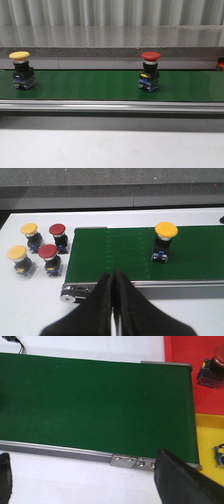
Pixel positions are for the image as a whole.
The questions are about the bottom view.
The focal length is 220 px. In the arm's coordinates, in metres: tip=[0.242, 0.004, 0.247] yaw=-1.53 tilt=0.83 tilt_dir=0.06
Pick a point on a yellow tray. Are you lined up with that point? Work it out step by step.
Yellow tray: pixel (211, 440)
Where the gripper would land if lowered straight down: (91, 500)
Error right in the picture: about 0.195 m
Error up in the picture: about 0.086 m
Picture right, in the arm's axes = (cos(yaw), sin(yaw)) = (cos(-1.53), sin(-1.53)) = (0.041, -0.999)
Picture up, in the arm's axes = (-sin(yaw), cos(yaw)) = (0.999, 0.041)
Move = error right * picture right + error up * picture up = 0.195 * (0.041, -0.999) + 0.086 * (0.999, 0.041) = (0.094, -0.191) m
Target = tip + move = (0.242, 0.004) + (0.094, -0.191) = (0.336, -0.187) m
Length of the move = sqrt(0.094^2 + (-0.191)^2) = 0.213 m
Lined up (within 0.02 m)? 0.213 >= 0.02, so no
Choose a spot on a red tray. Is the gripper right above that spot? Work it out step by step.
Red tray: pixel (193, 343)
Where the gripper would land if lowered straight down: (91, 500)
Error right in the picture: about 0.213 m
Error up in the picture: about 0.283 m
Picture right, in the arm's axes = (cos(yaw), sin(yaw)) = (cos(-1.53), sin(-1.53)) = (0.041, -0.999)
Picture up, in the arm's axes = (-sin(yaw), cos(yaw)) = (0.999, 0.041)
Move = error right * picture right + error up * picture up = 0.213 * (0.041, -0.999) + 0.283 * (0.999, 0.041) = (0.291, -0.201) m
Target = tip + move = (0.242, 0.004) + (0.291, -0.201) = (0.533, -0.197) m
Length of the move = sqrt(0.291^2 + (-0.201)^2) = 0.354 m
Lined up (within 0.02 m)? 0.354 >= 0.02, so no
